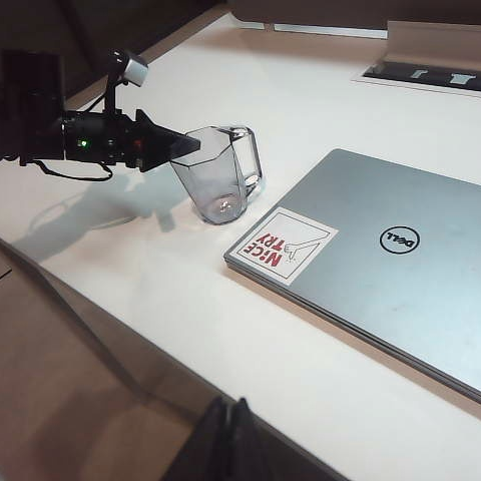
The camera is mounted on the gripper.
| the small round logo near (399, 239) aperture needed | 4cm |
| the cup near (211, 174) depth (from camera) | 53cm |
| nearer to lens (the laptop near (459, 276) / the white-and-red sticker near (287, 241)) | the laptop |
